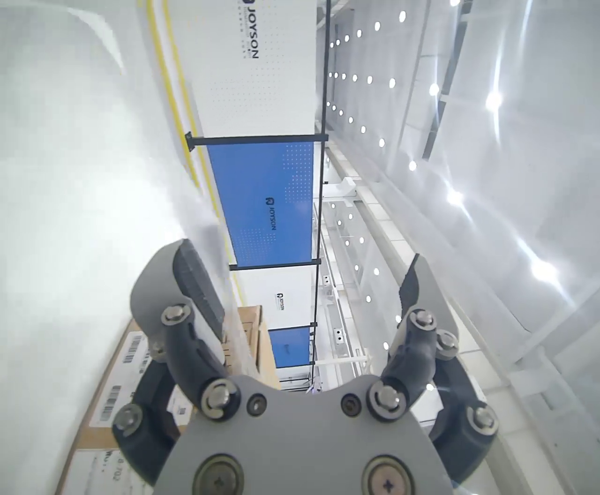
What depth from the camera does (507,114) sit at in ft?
14.93

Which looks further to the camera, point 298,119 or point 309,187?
point 309,187

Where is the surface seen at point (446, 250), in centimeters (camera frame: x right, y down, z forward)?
(433.7, 9.4, 681.7)

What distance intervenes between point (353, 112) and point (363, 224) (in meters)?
5.81

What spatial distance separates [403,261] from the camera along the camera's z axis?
23.954 feet

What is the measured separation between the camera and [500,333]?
534.2cm

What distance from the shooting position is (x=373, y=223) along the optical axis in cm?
892.4

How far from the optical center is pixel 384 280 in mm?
7901

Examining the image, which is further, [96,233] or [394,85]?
[394,85]

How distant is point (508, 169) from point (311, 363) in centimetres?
605.8

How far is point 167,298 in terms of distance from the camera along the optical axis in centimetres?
8.4

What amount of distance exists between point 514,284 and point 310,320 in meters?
5.16

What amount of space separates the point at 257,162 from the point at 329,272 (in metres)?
6.90

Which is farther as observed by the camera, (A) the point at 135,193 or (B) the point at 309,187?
(B) the point at 309,187

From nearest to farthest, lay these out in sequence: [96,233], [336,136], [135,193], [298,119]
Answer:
[96,233], [135,193], [298,119], [336,136]

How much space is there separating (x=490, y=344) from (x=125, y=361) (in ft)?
25.54

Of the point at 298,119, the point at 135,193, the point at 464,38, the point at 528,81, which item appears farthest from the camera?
the point at 464,38

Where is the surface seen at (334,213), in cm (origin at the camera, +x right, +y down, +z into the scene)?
(131.3, -148.4, 992.3)

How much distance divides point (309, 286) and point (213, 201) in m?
1.58

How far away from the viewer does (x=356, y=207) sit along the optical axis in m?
9.58

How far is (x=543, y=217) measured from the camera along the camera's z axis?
4.25 metres

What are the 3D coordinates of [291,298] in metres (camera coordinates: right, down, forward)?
(-0.186, 0.718, 3.138)

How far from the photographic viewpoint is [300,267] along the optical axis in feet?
9.16
